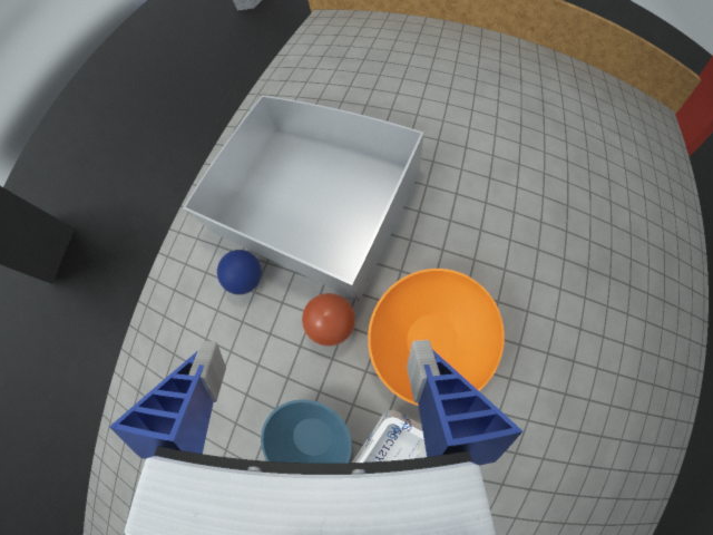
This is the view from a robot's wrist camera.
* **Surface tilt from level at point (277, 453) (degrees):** 58
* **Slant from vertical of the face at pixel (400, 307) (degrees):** 48
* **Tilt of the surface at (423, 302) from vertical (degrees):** 54
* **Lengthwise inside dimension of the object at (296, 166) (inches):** 10.4
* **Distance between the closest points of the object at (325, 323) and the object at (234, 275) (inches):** 3.2
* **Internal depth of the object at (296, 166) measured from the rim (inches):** 3.4
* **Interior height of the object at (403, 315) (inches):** 2.0
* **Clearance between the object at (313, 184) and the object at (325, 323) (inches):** 0.4
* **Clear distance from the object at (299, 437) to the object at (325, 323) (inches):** 2.7
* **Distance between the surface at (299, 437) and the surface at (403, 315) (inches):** 8.4
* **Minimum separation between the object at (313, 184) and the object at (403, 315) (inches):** 1.2
